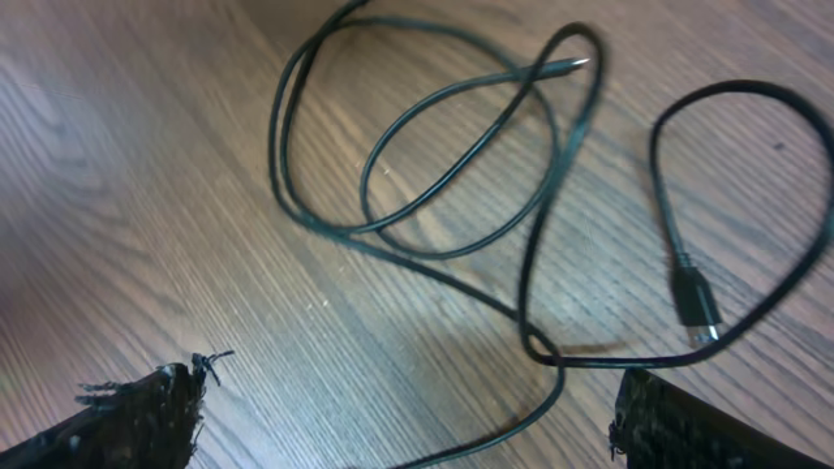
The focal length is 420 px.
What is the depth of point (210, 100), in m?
0.294
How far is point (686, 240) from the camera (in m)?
0.220
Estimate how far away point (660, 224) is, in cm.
22.4
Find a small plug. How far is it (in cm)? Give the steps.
Pixel: (696, 306)
Edge pixels: (678, 254), (708, 343)
Size in the image = √((708 - 678)² + (343 - 254)²) = 94 px
Actual size ≈ 4.7 cm
Depth = focal length × actual size / size in the image = 420 × 4.7 / 94 = 21.0 cm
